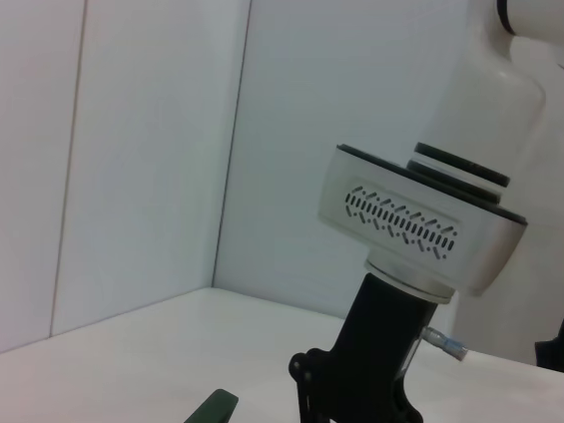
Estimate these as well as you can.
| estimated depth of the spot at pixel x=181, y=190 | 35.7 inches. |
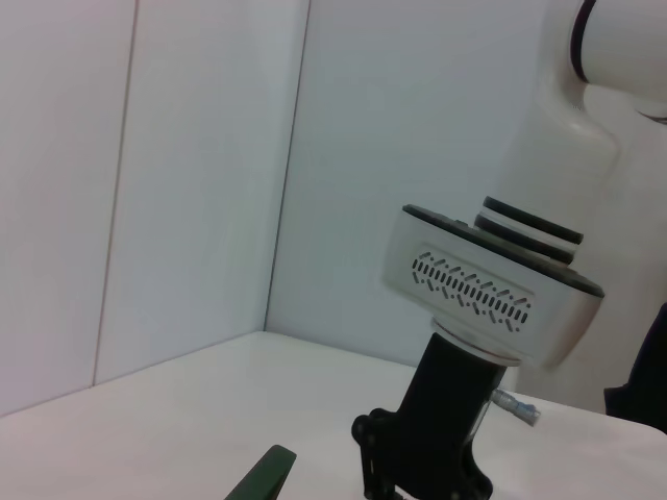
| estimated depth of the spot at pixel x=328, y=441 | 25.0 inches. |
